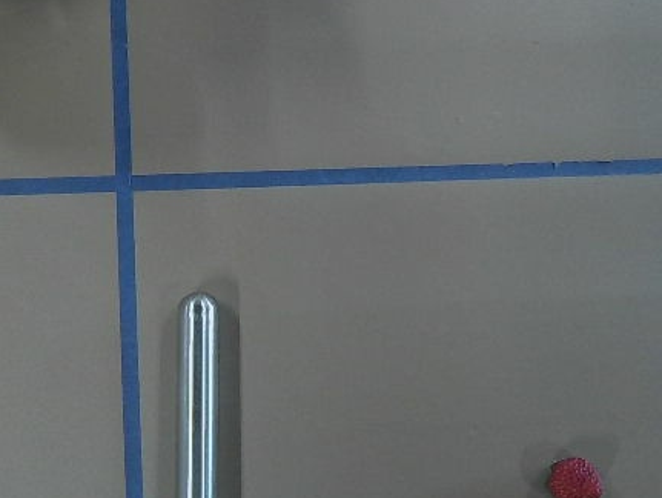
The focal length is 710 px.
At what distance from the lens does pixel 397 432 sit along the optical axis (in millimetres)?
431

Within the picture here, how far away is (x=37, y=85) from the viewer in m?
0.43

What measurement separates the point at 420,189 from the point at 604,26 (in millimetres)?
159

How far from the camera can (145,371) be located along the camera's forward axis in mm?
424

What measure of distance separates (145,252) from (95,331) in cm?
5.4

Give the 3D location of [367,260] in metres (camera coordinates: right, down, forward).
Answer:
(0.023, 0.007, 0.436)

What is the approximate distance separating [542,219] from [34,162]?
1.017ft

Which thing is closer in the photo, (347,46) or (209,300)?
(209,300)

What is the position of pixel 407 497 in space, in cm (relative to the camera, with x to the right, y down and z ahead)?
(4.7, 15.0, 42.9)

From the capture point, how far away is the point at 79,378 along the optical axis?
421 mm

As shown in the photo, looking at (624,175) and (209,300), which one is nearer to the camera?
(209,300)

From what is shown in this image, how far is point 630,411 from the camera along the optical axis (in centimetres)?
44.0

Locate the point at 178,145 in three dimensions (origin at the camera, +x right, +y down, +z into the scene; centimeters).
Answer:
(-9.1, -6.2, 43.4)

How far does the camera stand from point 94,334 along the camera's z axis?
1.390ft

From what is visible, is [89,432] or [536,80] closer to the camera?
[89,432]

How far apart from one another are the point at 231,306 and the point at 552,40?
0.855 feet

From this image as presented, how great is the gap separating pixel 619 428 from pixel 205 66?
0.34 m

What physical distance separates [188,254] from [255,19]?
5.88 inches

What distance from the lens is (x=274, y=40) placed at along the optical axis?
441mm

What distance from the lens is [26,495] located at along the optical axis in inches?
16.35

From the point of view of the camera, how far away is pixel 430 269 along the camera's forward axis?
0.44 meters
